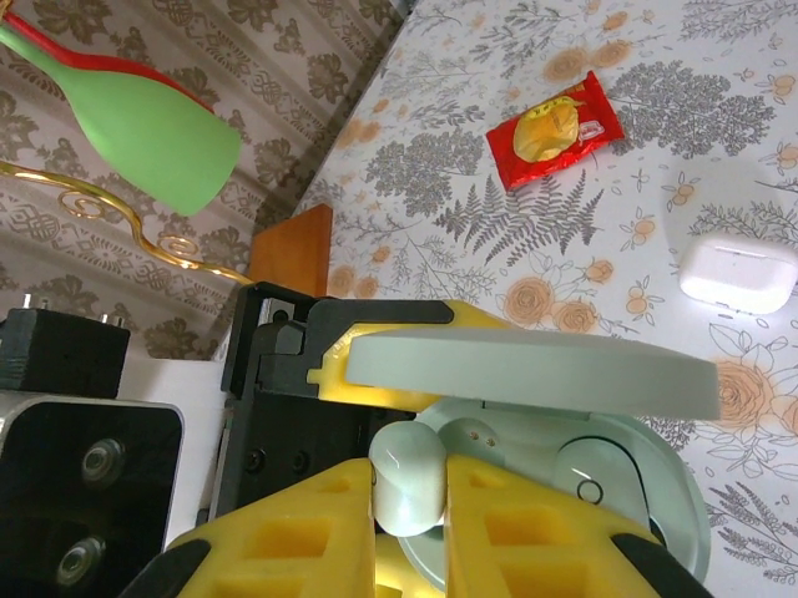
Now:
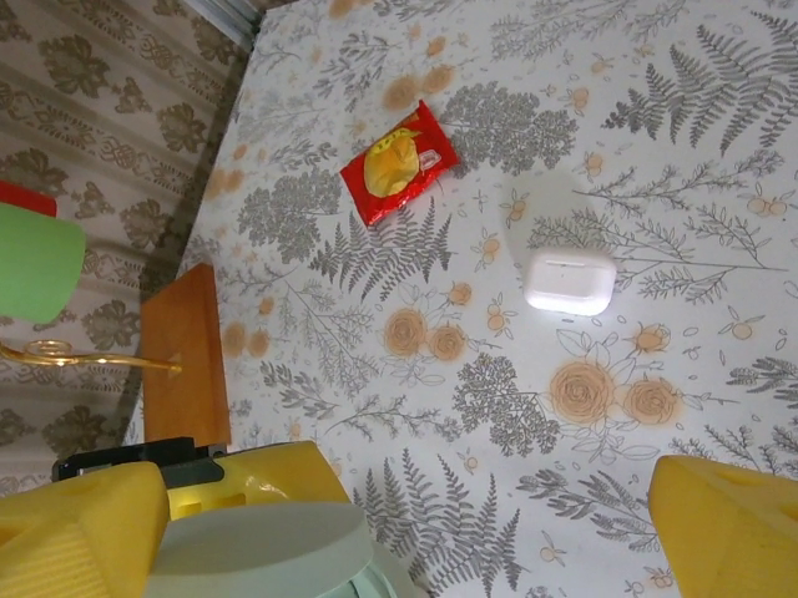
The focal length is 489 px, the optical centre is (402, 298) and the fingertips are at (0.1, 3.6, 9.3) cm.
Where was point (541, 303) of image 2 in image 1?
[699, 292]
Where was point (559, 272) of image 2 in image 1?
[730, 260]
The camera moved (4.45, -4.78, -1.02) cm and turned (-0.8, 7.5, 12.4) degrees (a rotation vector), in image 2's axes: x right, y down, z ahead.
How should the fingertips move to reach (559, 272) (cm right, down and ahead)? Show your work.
In image 1: (730, 260)
Lens distortion: small
Corrected for the turn = (730, 260) rotated by (0.8, -7.5, -12.4) degrees = (630, 198)
Parallax in y = 198 - 272 = -74 px
Pixels from centre = 198 - 298 = -100 px
Depth = (focal length * move down - pixels from centre * move ahead) / parallax = (489 * (-4.78) - (-100) * (-1.02)) / (-74) = (-2337.42 - 102) / (-74) = -2439.42 / (-74) = 33.0 cm
Right of the camera = (x - centre x) * depth / focal length = (559 - 402) * 33.0 / 489 = 10.6 cm
Down from the camera = (y - centre y) * depth / focal length = (272 - 298) * 33.0 / 489 = -1.8 cm
Offset = (right, down, depth) - fingertips = (10.6, -1.8, 33.0) - (0.1, 3.6, 9.3) = (10.5, -5.4, 23.7) cm
Would the fingertips close on that exact spot? no
